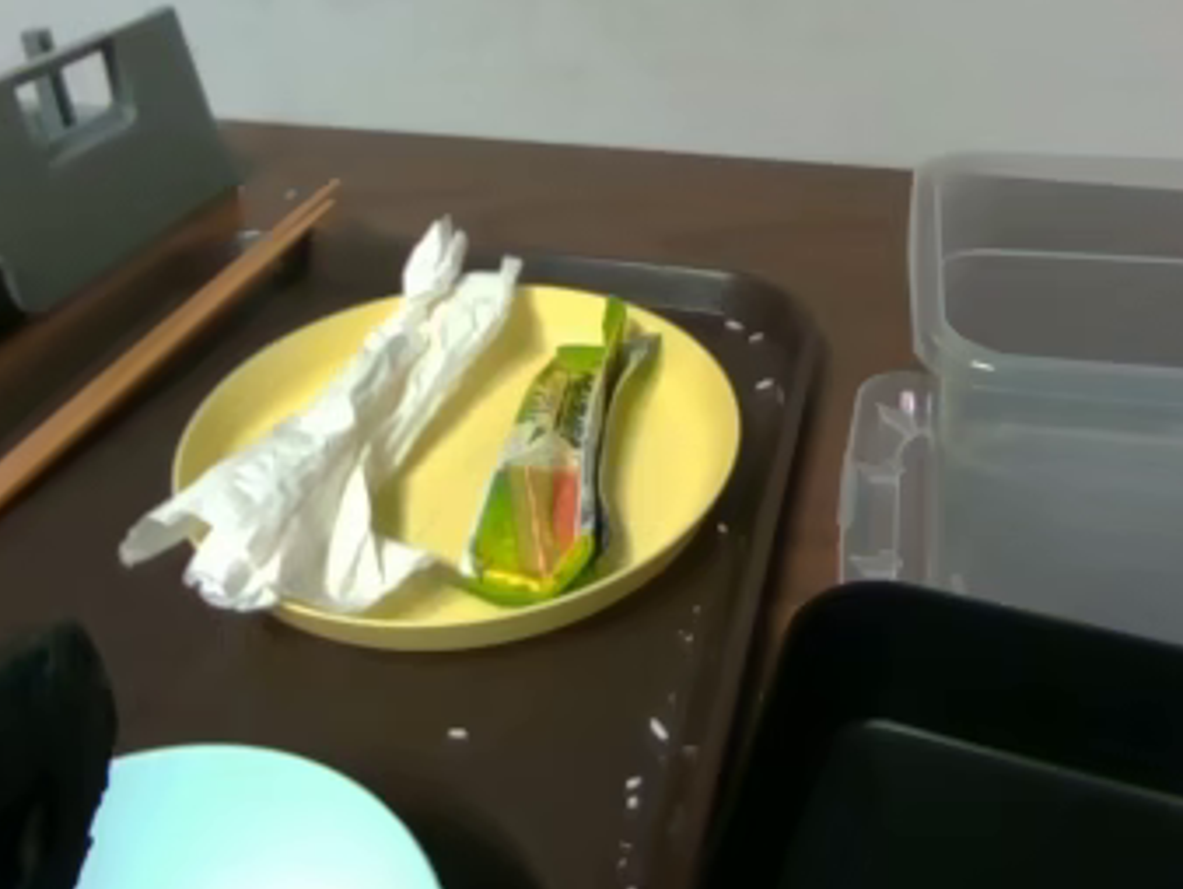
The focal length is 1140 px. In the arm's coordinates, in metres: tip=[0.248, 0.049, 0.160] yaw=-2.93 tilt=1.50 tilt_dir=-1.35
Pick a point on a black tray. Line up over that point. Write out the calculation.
Black tray: at (505, 747)
Spot straight below the gripper: below the picture
Gap right in the picture ≈ -0.049 m
Gap up in the picture ≈ 0.136 m
Picture right, in the arm's axes = (cos(yaw), sin(yaw)) = (cos(-2.93), sin(-2.93)) = (-0.978, -0.210)
Picture up, in the arm's axes = (-sin(yaw), cos(yaw)) = (0.210, -0.978)
Move = gap right × picture right + gap up × picture up = -0.049 × (-0.978, -0.210) + 0.136 × (0.210, -0.978) = (0.076, -0.123) m
New position = tip + move = (0.248, 0.049) + (0.076, -0.123) = (0.324, -0.074) m
Distance to move = √(0.076² + (-0.123)²) = 0.145 m
Already lined up (within 0.02 m)? 0.145 ≥ 0.02, so no
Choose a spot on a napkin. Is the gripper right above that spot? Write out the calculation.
Napkin: at (271, 516)
Spot straight below the gripper: below the picture
Gap right in the picture ≈ -0.116 m
Gap up in the picture ≈ 0.183 m
Picture right, in the arm's axes = (cos(yaw), sin(yaw)) = (cos(-2.93), sin(-2.93)) = (-0.978, -0.210)
Picture up, in the arm's axes = (-sin(yaw), cos(yaw)) = (0.210, -0.978)
Move = gap right × picture right + gap up × picture up = -0.116 × (-0.978, -0.210) + 0.183 × (0.210, -0.978) = (0.152, -0.155) m
New position = tip + move = (0.248, 0.049) + (0.152, -0.155) = (0.400, -0.106) m
Distance to move = √(0.152² + (-0.155)²) = 0.217 m
Lined up (within 0.02 m)? 0.217 ≥ 0.02, so no
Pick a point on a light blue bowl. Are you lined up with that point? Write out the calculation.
Light blue bowl: at (250, 848)
Spot straight below the gripper: below the picture
Gap right in the picture ≈ -0.093 m
Gap up in the picture ≈ 0.085 m
Picture right, in the arm's axes = (cos(yaw), sin(yaw)) = (cos(-2.93), sin(-2.93)) = (-0.978, -0.210)
Picture up, in the arm's axes = (-sin(yaw), cos(yaw)) = (0.210, -0.978)
Move = gap right × picture right + gap up × picture up = -0.093 × (-0.978, -0.210) + 0.085 × (0.210, -0.978) = (0.109, -0.064) m
New position = tip + move = (0.248, 0.049) + (0.109, -0.064) = (0.357, -0.015) m
Distance to move = √(0.109² + (-0.064)²) = 0.126 m
Lined up (within 0.02 m)? 0.126 ≥ 0.02, so no
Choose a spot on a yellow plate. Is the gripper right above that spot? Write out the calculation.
Yellow plate: at (677, 421)
Spot straight below the gripper: below the picture
Gap right in the picture ≈ -0.003 m
Gap up in the picture ≈ 0.261 m
Picture right, in the arm's axes = (cos(yaw), sin(yaw)) = (cos(-2.93), sin(-2.93)) = (-0.978, -0.210)
Picture up, in the arm's axes = (-sin(yaw), cos(yaw)) = (0.210, -0.978)
Move = gap right × picture right + gap up × picture up = -0.003 × (-0.978, -0.210) + 0.261 × (0.210, -0.978) = (0.058, -0.255) m
New position = tip + move = (0.248, 0.049) + (0.058, -0.255) = (0.306, -0.206) m
Distance to move = √(0.058² + (-0.255)²) = 0.262 m
Lined up (within 0.02 m)? 0.262 ≥ 0.02, so no
